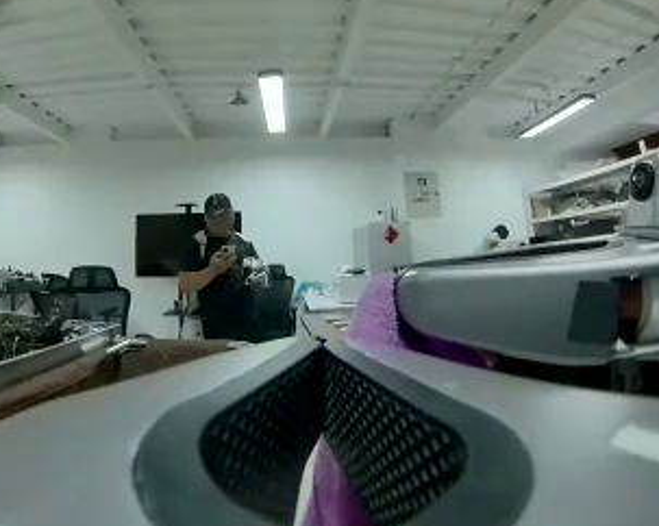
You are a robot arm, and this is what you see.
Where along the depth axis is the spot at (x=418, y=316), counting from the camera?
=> 0.149 m.
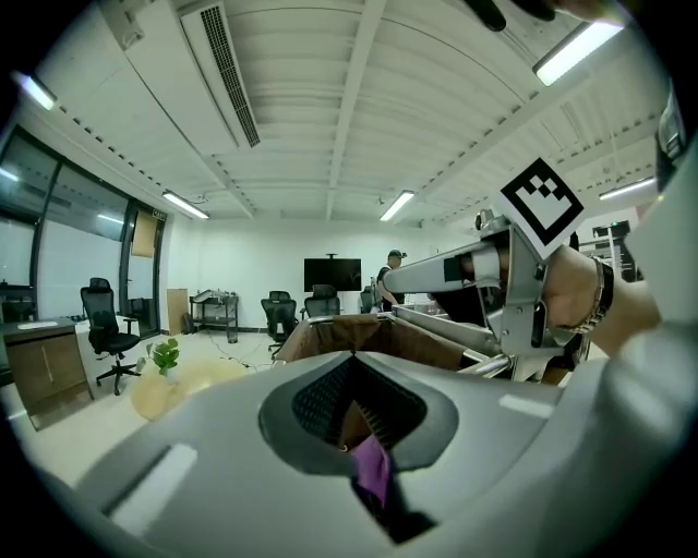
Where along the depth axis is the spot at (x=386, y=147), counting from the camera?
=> 2.051 m.
